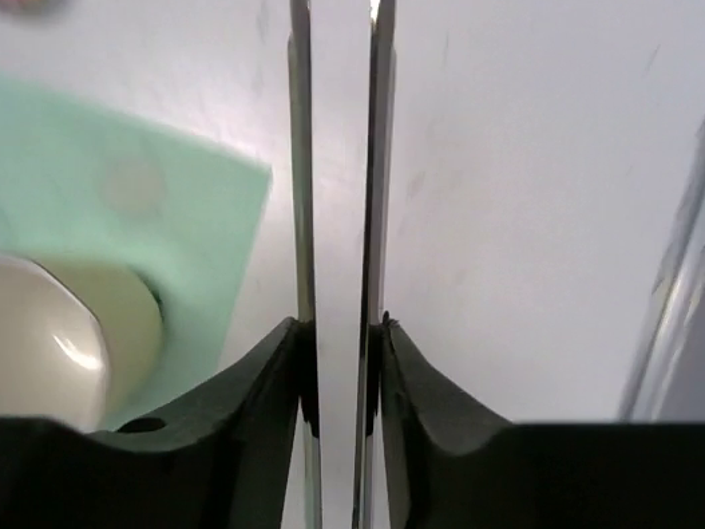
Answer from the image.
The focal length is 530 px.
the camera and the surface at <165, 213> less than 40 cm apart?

yes

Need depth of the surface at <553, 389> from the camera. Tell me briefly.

Close to 31.5 cm.

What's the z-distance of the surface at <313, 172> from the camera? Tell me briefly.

The camera is 29.6 cm from the surface at <313, 172>.

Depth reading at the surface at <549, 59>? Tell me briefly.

Looks like 30.5 cm.

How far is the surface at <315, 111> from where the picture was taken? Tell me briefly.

Roughly 29.4 cm from the viewpoint.

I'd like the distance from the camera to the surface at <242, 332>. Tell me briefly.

29.7 cm or so.

